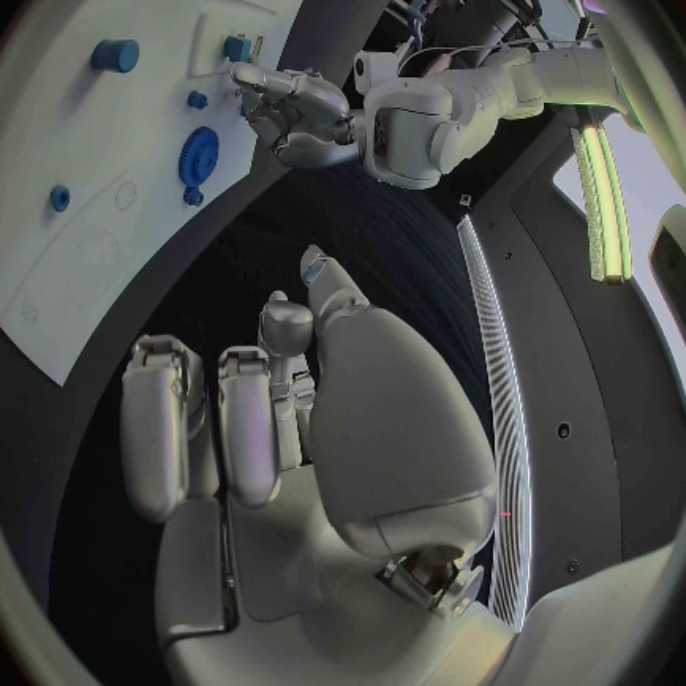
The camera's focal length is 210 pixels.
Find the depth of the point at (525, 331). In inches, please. 48
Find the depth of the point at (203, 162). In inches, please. 7
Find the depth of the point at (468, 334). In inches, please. 55
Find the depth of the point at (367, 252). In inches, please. 41
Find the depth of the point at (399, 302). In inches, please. 40
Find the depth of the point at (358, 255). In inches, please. 38
